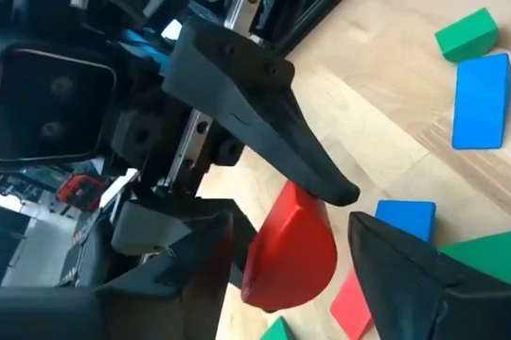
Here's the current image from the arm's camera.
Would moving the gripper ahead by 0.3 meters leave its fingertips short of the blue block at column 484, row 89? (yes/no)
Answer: No.
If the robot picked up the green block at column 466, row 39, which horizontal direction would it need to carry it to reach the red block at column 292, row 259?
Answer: Left.
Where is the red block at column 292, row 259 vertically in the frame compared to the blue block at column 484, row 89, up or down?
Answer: Down.
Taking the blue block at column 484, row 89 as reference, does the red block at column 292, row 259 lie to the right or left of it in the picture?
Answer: Left.
